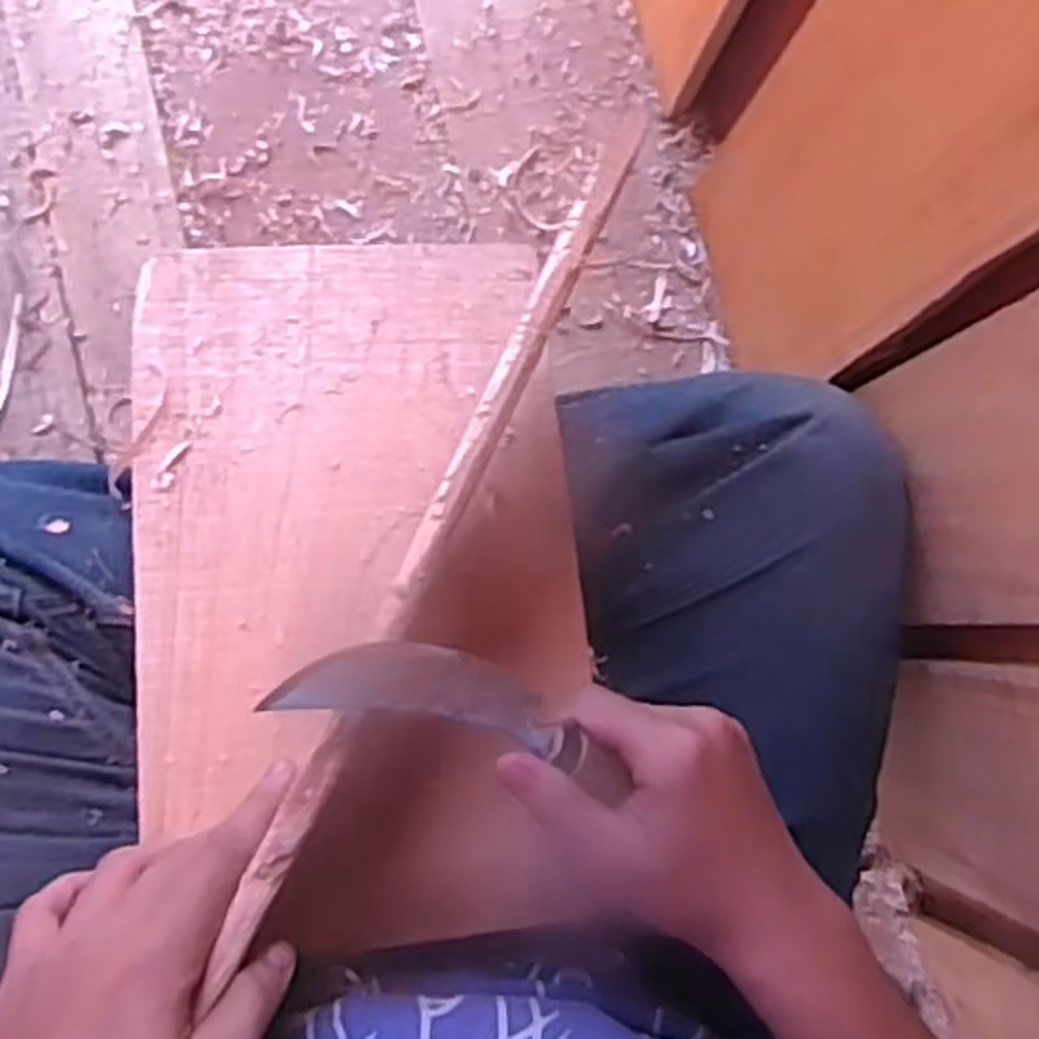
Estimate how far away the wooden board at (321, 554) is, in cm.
49.2
